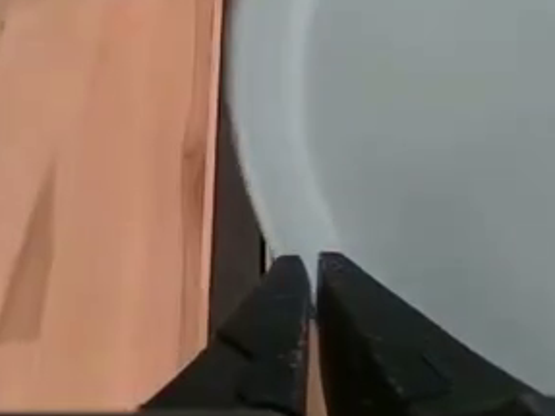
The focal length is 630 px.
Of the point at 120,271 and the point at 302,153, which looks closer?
the point at 302,153

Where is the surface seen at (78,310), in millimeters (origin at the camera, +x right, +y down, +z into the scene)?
(-108, 55, 337)

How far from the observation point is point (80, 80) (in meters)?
0.41

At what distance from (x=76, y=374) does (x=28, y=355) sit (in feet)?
0.11

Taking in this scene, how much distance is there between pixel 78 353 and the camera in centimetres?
32.5

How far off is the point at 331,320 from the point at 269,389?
2.6cm

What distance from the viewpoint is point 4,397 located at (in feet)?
1.07

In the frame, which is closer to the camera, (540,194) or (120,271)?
(540,194)

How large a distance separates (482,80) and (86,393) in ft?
0.84

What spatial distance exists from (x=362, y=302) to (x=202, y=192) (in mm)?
267

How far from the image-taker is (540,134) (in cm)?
13.8

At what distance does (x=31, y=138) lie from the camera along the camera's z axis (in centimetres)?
40.2

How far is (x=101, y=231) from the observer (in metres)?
0.35

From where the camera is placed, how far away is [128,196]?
359 millimetres

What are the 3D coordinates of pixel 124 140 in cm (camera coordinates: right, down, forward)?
(-9.4, -4.2, 37.8)

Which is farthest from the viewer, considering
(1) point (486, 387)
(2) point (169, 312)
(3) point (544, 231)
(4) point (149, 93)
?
(4) point (149, 93)

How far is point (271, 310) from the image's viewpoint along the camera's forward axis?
82mm

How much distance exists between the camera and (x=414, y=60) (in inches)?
5.62

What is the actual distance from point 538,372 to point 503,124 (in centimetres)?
5.2

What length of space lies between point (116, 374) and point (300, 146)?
0.22 m

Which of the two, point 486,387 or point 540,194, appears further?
point 540,194

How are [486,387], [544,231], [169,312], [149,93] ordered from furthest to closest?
[149,93] > [169,312] > [544,231] > [486,387]

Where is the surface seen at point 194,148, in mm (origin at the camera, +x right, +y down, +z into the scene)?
(-48, -35, 360)
